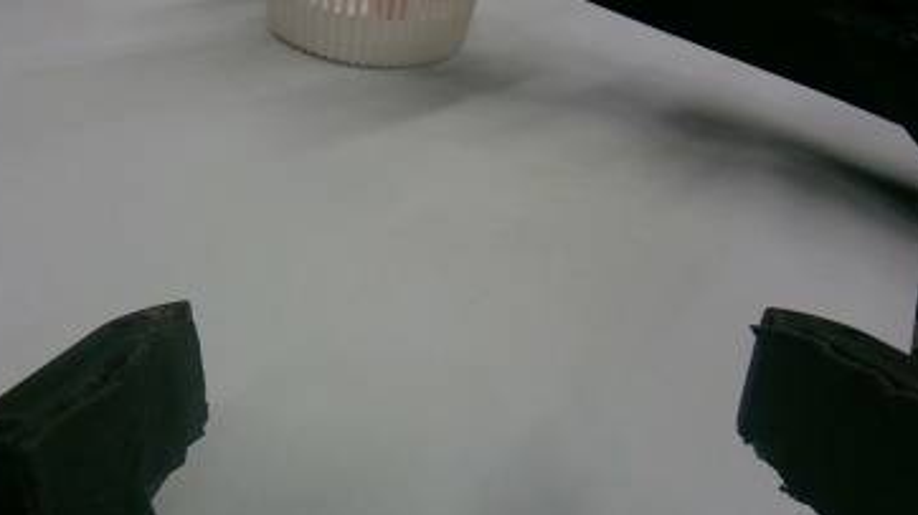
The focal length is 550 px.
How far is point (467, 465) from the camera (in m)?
0.160
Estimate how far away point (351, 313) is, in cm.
19.5
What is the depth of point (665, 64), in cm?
47.9
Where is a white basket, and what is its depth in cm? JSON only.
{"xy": [361, 31], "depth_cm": 33.4}
